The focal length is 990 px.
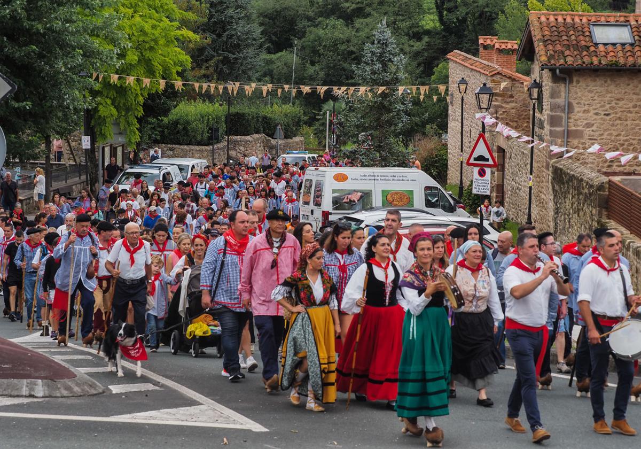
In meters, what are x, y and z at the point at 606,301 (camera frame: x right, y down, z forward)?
(2.51, 0.68, 8.73)

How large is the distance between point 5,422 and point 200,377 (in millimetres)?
3019

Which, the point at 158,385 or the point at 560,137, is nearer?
the point at 158,385

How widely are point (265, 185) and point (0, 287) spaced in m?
10.7

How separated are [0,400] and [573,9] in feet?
182

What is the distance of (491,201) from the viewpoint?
1372 inches

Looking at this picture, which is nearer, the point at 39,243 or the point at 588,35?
the point at 39,243

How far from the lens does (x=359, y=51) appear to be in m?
76.0

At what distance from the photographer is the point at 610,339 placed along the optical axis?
8500 millimetres

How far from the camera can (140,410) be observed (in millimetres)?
8836

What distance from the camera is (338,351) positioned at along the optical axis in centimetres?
1022

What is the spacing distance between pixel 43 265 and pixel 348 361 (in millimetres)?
6566

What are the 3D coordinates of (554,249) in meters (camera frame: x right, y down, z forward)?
(2.63, 0.29, 11.17)

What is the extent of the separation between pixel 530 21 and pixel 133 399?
20990 mm

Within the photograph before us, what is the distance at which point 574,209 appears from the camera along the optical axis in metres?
21.6

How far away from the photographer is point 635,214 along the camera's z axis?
1702 centimetres

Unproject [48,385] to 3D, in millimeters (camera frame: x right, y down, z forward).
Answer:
(-2491, 1477, 9109)

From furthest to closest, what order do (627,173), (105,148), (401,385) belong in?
(105,148), (627,173), (401,385)

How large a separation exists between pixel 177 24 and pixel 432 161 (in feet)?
44.9

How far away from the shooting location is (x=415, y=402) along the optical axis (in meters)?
7.96

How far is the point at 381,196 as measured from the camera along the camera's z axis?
76.4 ft

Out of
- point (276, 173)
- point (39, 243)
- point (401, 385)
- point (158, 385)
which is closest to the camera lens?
point (401, 385)

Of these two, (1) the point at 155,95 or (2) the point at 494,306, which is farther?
(1) the point at 155,95
